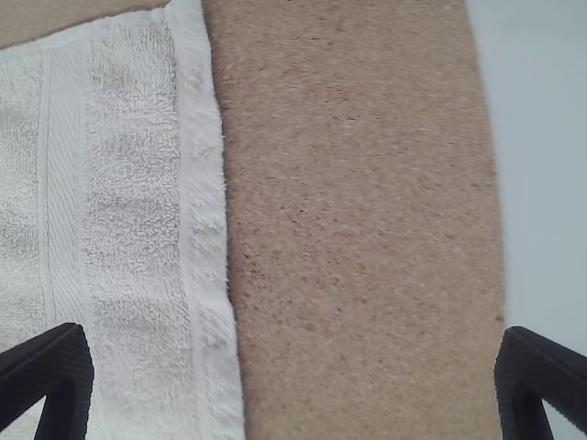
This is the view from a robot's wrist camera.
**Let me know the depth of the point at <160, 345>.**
19.5 centimeters.

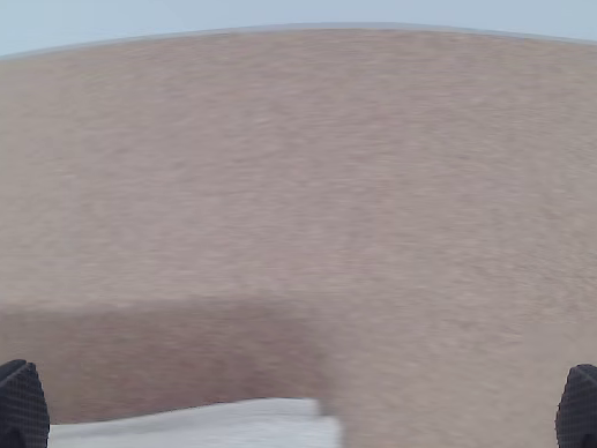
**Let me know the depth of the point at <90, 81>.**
28.6 centimeters.

